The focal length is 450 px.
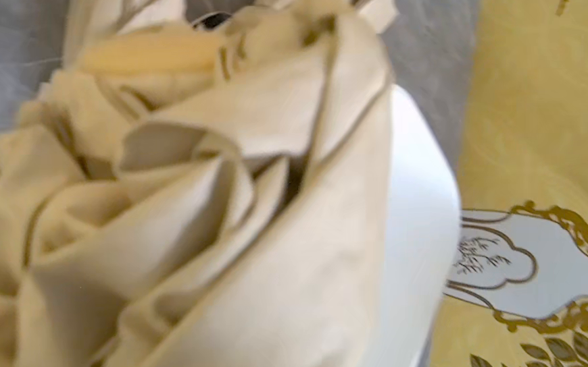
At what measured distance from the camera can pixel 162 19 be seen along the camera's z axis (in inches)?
10.04

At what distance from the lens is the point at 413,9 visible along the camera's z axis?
0.588m

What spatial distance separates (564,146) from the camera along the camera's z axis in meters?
0.680

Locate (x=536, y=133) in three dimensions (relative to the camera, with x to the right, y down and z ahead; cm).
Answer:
(31.4, -6.2, 70.2)

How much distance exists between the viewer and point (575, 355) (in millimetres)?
631

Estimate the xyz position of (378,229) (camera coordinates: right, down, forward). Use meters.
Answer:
(0.013, 0.007, 0.077)

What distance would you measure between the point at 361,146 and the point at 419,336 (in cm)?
29.1

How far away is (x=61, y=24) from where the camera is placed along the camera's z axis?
0.270 m

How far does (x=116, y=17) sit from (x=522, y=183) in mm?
613

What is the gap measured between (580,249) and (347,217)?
26.36 inches

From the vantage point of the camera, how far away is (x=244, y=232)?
0.203 ft

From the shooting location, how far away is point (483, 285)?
707 mm

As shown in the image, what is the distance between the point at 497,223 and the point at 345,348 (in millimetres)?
691

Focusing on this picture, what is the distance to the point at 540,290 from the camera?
66.4 cm

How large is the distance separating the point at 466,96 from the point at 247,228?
68.5cm

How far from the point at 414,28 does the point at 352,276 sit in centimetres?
56.3

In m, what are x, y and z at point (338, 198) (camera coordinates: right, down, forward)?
(0.006, 0.002, 0.070)

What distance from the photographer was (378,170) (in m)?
0.076
